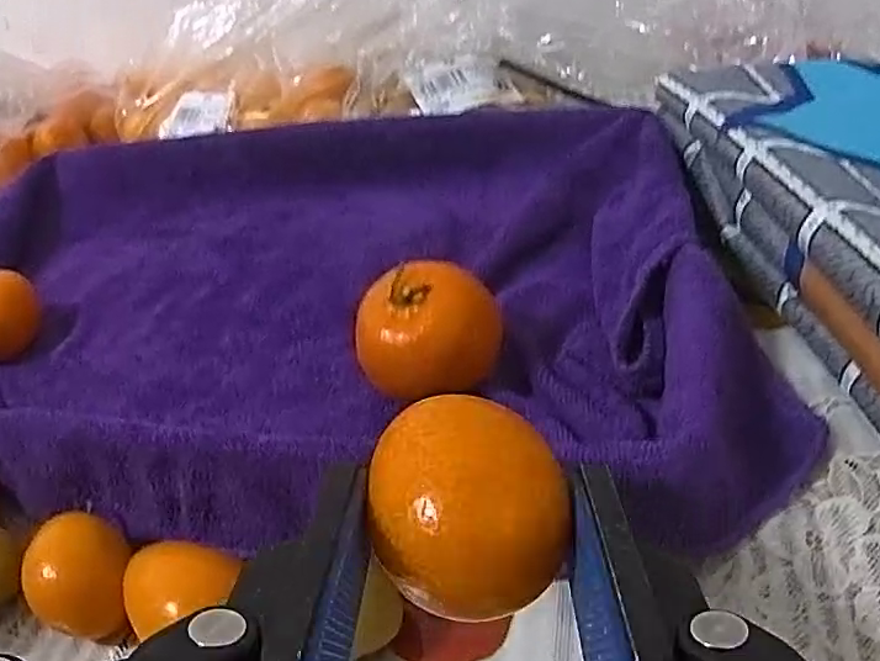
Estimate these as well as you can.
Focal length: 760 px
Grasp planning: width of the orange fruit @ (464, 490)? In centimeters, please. 2.9
